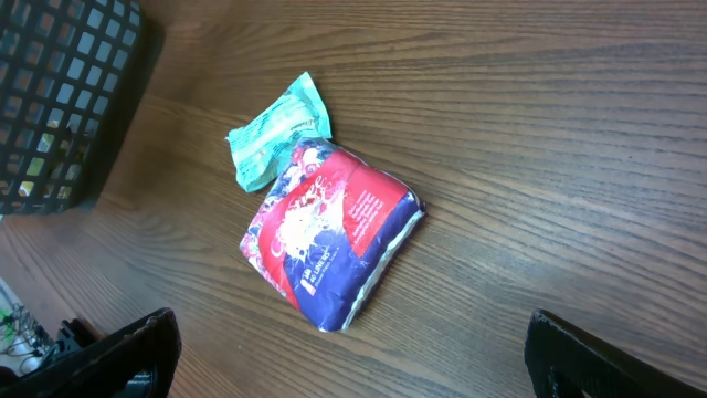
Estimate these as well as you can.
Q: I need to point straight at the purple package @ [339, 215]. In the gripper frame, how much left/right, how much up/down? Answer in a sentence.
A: The sideways and vertical offset from the gripper's axis to the purple package @ [339, 215] is 10 mm to the left and 59 mm down.
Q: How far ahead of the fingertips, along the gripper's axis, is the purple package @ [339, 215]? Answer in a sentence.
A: In the gripper's forward direction, the gap from the tips to the purple package @ [339, 215] measures 181 mm.
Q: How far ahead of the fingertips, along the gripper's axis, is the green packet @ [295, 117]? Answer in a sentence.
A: In the gripper's forward direction, the gap from the tips to the green packet @ [295, 117] measures 286 mm.
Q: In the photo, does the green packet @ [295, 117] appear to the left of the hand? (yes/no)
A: yes
